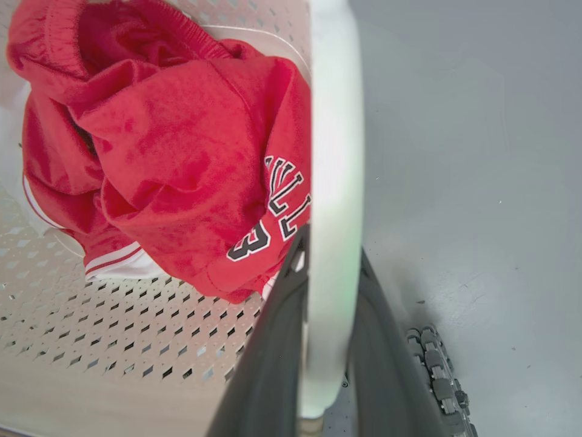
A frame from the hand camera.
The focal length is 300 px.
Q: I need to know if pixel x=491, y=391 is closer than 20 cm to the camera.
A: No.
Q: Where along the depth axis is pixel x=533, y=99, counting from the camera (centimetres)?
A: 35.5 cm.
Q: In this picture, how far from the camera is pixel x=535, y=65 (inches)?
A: 13.7 in.
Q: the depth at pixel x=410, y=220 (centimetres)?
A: 42.4 cm.
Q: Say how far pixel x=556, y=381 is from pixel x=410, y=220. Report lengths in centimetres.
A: 32.8 cm.
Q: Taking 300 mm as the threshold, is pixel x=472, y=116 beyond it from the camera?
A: Yes.
